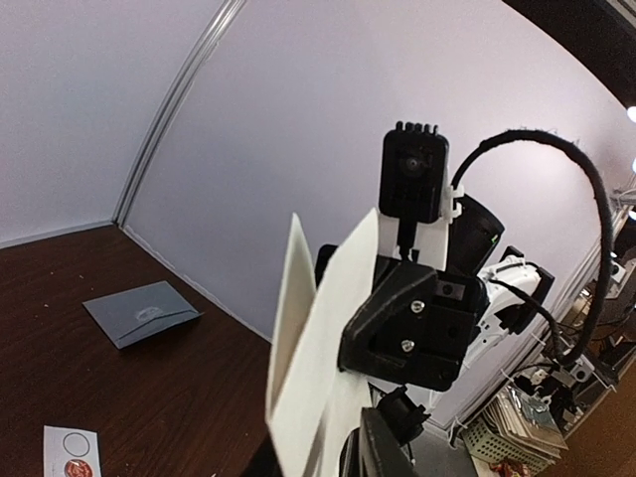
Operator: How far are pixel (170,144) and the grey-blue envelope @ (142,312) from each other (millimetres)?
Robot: They're about 416 mm apart.
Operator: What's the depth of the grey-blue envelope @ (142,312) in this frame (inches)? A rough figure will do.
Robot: Estimated at 21 in.
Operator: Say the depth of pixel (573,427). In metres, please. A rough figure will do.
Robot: Approximately 2.10 m.
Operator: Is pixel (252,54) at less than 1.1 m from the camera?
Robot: yes
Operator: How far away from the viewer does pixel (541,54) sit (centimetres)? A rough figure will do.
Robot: Depth: 56 cm.
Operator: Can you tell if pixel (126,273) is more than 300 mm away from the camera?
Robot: yes
